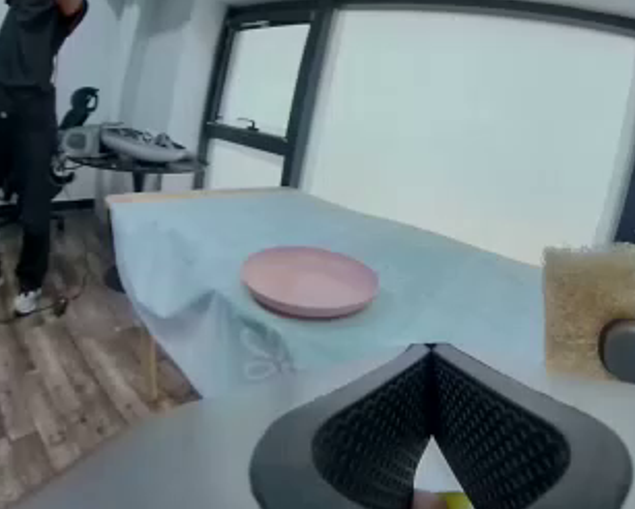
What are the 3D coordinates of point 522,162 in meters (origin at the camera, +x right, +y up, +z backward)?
(0.836, 0.368, -1.060)

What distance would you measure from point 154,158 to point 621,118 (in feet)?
7.133

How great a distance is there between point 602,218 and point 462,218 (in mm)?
622

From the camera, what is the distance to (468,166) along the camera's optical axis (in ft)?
3.988

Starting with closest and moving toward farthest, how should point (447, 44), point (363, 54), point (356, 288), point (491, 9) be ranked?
point (356, 288) < point (491, 9) < point (447, 44) < point (363, 54)

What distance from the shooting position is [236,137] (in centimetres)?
207.1

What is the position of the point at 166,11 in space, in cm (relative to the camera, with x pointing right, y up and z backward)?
(-128.9, 170.6, -197.8)

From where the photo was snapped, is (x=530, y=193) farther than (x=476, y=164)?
No

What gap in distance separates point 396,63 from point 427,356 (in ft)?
5.231

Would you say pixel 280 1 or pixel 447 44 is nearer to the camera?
pixel 447 44

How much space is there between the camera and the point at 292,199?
4.141ft

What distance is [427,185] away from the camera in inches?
53.57

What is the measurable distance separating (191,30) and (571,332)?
2.487m

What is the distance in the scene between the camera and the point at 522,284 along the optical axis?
698mm

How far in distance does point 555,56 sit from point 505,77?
241 mm

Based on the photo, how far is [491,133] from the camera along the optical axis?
3.657ft

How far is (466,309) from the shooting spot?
0.566 metres

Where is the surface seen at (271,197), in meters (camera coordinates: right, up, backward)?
(-0.178, 0.213, -1.231)

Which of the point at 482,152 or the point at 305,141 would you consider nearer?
the point at 482,152

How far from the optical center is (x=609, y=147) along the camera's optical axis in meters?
0.813

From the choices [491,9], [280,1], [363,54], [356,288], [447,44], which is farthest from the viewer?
[280,1]

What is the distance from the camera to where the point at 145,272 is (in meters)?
0.728

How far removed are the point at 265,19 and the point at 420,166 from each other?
1.447m
